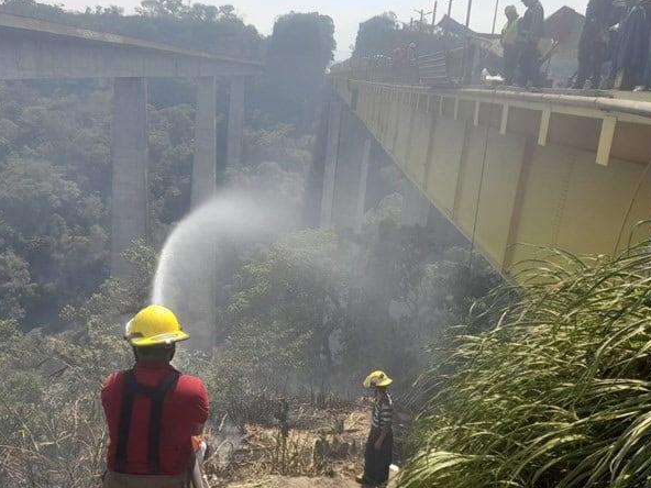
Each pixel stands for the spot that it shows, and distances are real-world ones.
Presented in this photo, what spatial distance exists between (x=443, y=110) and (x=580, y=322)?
7359mm

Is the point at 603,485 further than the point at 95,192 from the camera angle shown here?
No

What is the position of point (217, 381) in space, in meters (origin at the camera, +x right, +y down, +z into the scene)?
(-2.58, 3.28, 14.07)

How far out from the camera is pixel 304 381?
736 inches

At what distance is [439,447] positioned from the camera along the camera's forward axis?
2541mm

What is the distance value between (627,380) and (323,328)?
18.7 metres

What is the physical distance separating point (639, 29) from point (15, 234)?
37.2 metres

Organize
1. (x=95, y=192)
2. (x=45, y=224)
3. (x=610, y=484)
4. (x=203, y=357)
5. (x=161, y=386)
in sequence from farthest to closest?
(x=95, y=192), (x=45, y=224), (x=203, y=357), (x=161, y=386), (x=610, y=484)

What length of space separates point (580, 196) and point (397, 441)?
15.4 feet

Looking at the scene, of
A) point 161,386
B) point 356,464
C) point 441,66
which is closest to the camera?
point 161,386

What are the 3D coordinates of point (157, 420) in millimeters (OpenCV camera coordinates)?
(-792, 833, 2785)

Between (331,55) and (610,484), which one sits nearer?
(610,484)

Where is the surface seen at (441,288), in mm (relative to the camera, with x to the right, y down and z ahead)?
(3458, 1331, 17860)

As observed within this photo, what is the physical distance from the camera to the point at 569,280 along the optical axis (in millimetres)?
2859

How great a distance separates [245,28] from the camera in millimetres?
77433

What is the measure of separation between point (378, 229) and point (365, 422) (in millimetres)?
14667

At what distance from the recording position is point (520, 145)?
246 inches

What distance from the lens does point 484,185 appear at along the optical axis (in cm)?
724

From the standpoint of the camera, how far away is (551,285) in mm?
3005

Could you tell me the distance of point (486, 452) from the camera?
2.22m

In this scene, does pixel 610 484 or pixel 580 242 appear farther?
pixel 580 242

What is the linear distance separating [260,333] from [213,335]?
795 centimetres

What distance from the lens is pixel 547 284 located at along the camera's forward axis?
121 inches
